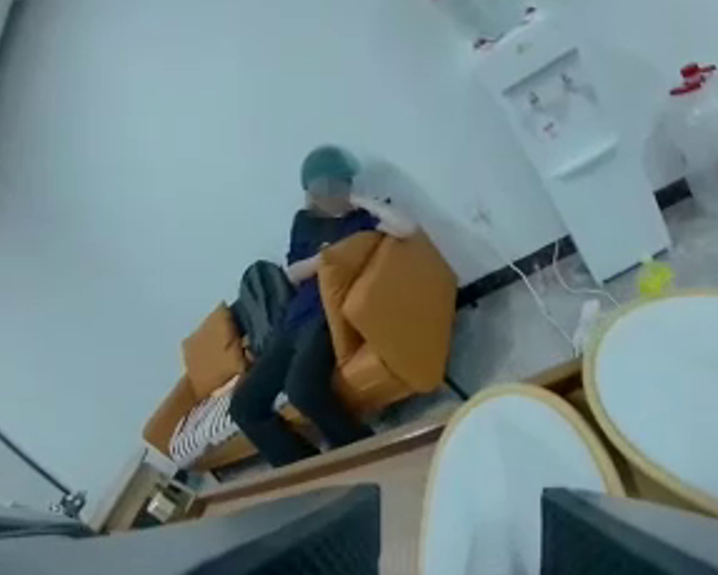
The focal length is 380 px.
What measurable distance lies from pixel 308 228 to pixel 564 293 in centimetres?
101.7

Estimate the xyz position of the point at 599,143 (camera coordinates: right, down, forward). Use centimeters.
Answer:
(68.0, -44.0, 92.3)

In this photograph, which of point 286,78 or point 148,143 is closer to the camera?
point 286,78

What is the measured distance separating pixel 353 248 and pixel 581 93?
824 millimetres

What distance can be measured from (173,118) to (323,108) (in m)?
0.74

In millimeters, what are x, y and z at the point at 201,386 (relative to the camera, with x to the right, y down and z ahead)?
(-910, 545, 2111)

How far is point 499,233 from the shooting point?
1473mm

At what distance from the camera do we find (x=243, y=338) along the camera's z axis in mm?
1981

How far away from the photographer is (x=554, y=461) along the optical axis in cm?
15.0

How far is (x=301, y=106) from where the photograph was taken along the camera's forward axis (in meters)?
1.45

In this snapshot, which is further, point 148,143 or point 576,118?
point 148,143

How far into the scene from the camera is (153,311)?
7.863 ft

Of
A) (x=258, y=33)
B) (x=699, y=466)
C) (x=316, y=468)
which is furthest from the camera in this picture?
(x=258, y=33)

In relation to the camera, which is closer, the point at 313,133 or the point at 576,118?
the point at 576,118

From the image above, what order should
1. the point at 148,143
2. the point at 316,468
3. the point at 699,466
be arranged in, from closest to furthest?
the point at 699,466, the point at 316,468, the point at 148,143

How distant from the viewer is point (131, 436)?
8.664 feet

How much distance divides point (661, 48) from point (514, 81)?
0.62 meters

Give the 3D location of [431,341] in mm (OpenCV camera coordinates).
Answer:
(235, 177, 1211)

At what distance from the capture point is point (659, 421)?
12.4 centimetres

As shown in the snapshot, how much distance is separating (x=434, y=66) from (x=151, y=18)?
4.095 ft

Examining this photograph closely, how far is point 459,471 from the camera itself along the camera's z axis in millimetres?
186

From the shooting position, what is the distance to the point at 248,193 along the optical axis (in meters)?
1.73

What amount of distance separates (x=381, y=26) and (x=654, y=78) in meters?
0.97
